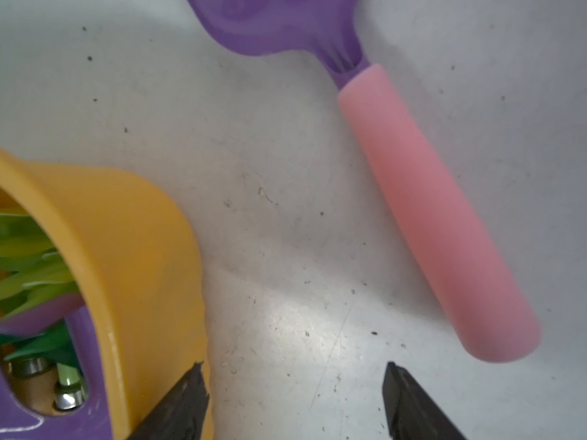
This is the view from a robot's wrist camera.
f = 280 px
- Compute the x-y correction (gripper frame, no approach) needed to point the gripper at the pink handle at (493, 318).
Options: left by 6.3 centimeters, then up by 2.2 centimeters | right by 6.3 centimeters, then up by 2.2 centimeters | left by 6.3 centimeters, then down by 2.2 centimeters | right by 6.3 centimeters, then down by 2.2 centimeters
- right by 6.3 centimeters, then up by 2.2 centimeters
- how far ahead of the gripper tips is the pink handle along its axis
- 0.6 centimeters.
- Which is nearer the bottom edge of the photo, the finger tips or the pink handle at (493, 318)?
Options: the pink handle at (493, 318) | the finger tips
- the finger tips
